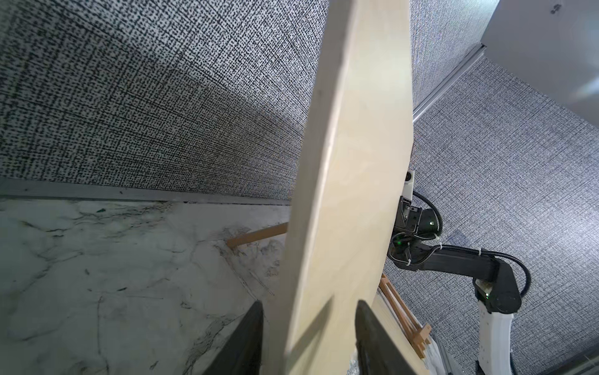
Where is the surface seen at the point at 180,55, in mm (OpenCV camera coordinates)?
(-144, -146, 239)

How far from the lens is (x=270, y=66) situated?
1.087 feet

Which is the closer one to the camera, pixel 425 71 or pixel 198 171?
pixel 198 171

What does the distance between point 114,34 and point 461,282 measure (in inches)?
46.20

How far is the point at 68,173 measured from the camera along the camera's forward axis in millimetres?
240

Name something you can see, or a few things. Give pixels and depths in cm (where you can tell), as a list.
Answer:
- white marble-patterned tabletop (96, 275): 19.3 cm
- light wooden easel strut (255, 237)

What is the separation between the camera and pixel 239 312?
27.8 cm

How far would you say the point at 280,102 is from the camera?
0.401m

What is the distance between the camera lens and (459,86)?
2.963 ft

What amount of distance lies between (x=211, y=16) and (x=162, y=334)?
316 mm

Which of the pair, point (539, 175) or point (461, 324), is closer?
point (539, 175)

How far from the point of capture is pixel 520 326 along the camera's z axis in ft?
2.565

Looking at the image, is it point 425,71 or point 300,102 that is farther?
point 425,71

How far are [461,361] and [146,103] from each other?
127.2 centimetres

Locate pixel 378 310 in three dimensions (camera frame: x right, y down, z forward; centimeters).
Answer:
(21.8, 33.6, 63.0)

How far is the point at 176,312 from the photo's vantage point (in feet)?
0.729

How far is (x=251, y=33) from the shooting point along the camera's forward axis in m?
0.276

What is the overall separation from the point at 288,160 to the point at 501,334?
0.666 metres
